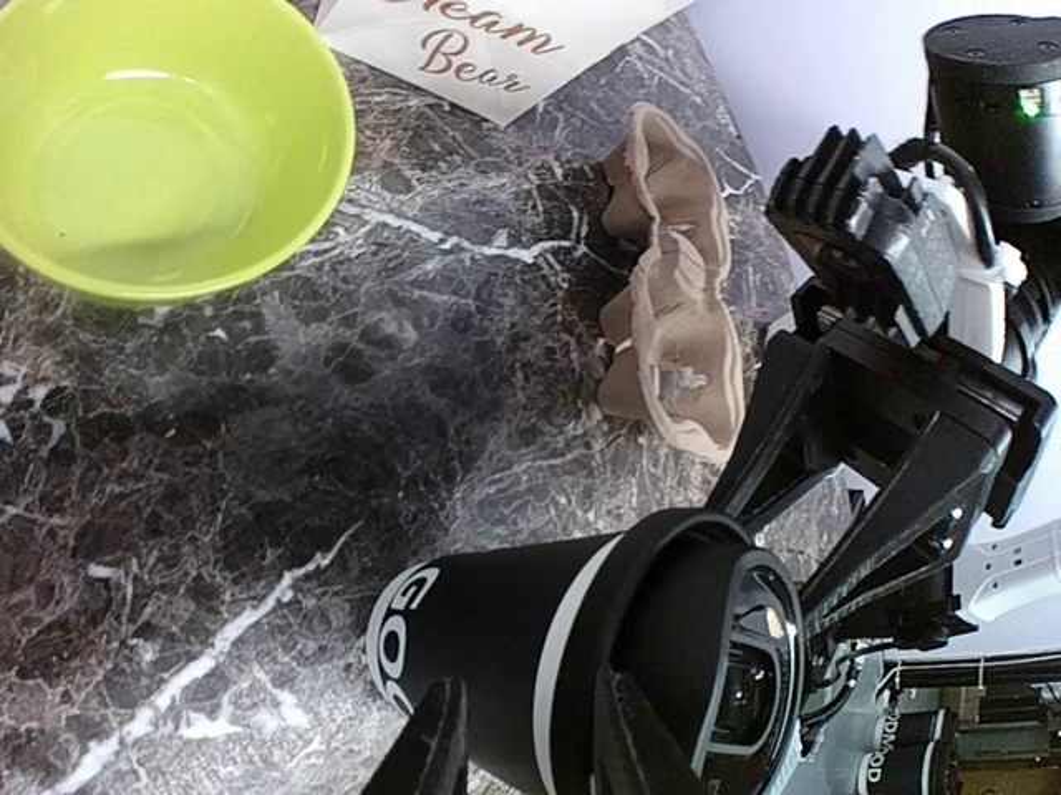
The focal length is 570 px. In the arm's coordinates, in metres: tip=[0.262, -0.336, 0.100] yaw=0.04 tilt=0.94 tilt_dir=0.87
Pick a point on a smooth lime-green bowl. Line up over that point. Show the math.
Smooth lime-green bowl: pixel (178, 131)
Going straight down, the gripper lands at: (312, 621)
Error right in the picture: about -0.066 m
Error up in the picture: about 0.151 m
Picture right, in the arm's axes = (cos(yaw), sin(yaw)) = (cos(0.04), sin(0.04)) = (0.999, 0.040)
Picture up, in the arm's axes = (-sin(yaw), cos(yaw)) = (-0.040, 0.999)
Move = error right * picture right + error up * picture up = -0.066 * (0.999, 0.040) + 0.151 * (-0.040, 0.999) = (-0.072, 0.148) m
Target = tip + move = (0.262, -0.336) + (-0.072, 0.148) = (0.190, -0.188) m
Distance to move = sqrt((-0.072)^2 + 0.148^2) = 0.165 m
Lined up already (within 0.02 m)? 0.165 >= 0.02, so no
